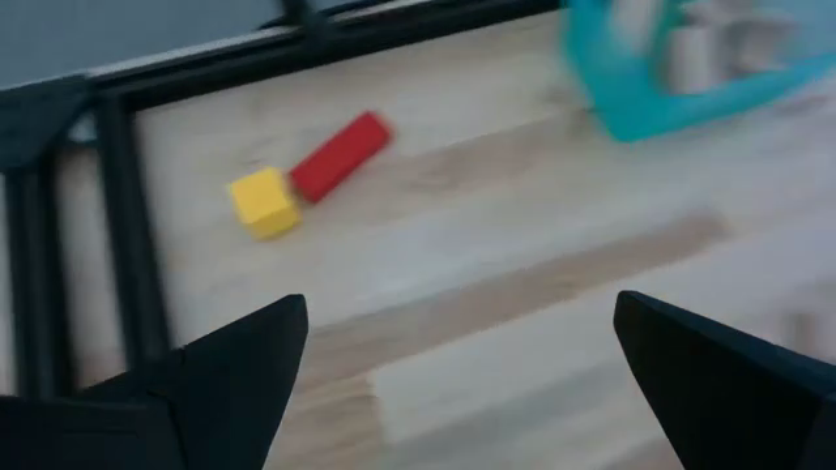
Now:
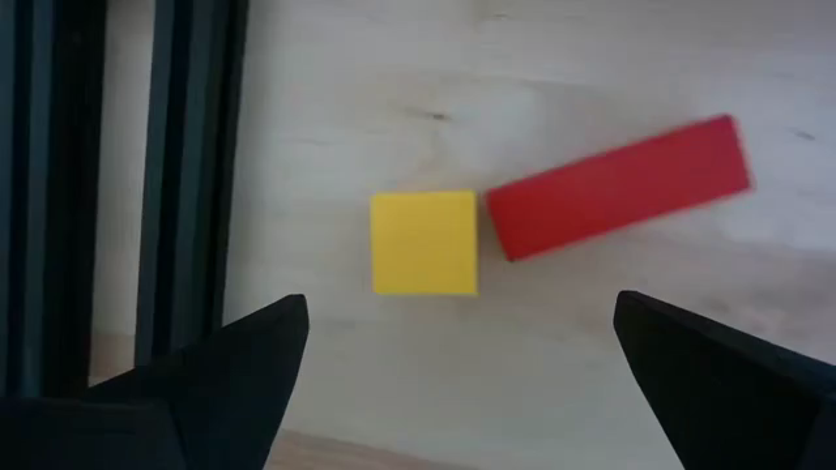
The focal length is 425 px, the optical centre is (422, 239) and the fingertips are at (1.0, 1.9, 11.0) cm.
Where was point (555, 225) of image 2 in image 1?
[323, 174]
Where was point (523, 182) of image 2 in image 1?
[301, 163]
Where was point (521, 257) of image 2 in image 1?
[319, 200]
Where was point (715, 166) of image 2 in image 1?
[374, 131]
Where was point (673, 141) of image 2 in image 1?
[352, 128]
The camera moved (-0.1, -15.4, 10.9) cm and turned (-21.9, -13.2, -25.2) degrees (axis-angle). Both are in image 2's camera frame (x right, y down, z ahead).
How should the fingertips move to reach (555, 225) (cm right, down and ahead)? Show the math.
Match in image 1: (323, 174)
Lens distortion: small
With the camera's turn undone = (323, 174) rotated by (21.9, 13.2, 25.2) degrees = (494, -25)
Disparity in y = -25 - 225 = -250 px
Pixels from centre = -25 - 239 = -264 px
Depth = (focal length × move down - pixels from centre × move ahead) / disparity = (425 × (-15.4) - (-264) × 10.9) / (-250) = (-6545 - (-2877.6)) / (-250) = -3667.4 / (-250) = 14.7 cm
Right of the camera = (x - centre x) × depth / focal length = (555 - 422) × 14.7 / 425 = 4.6 cm
Down from the camera = (y - centre y) × depth / focal length = (225 - 239) × 14.7 / 425 = -0.5 cm
Offset = (right, down, depth) - fingertips = (4.6, -0.5, 14.7) - (1.0, 1.9, 11.0) = (3.6, -2.4, 3.7) cm
Between the fingers? no
